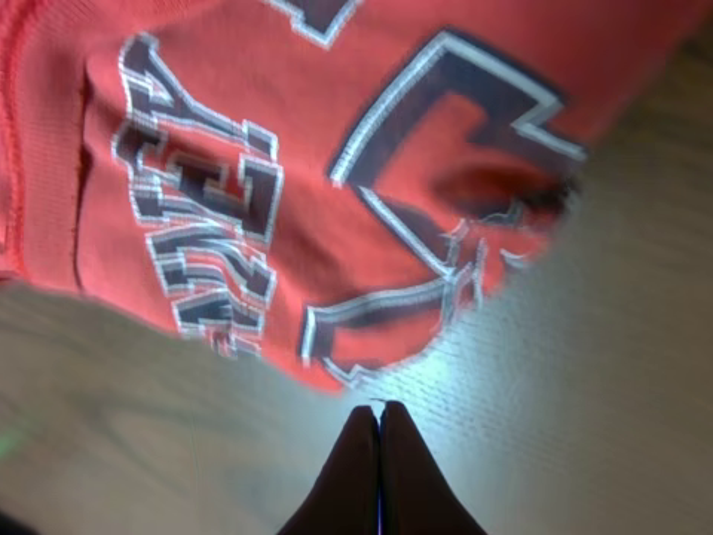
please estimate depth for pixel (455, 412)
No need to be exact. -> 19 centimetres
Camera-to-pixel (550, 327) range? No need to be exact. -> 16 centimetres
In this picture, how far from the camera is pixel (251, 211)? No need to be exact. -> 13 centimetres
What distance separates pixel (146, 421) from the camera? No need to be exact. -> 26 centimetres
Estimate the distance between the camera and pixel (337, 459). No need to be exact. -> 7 centimetres
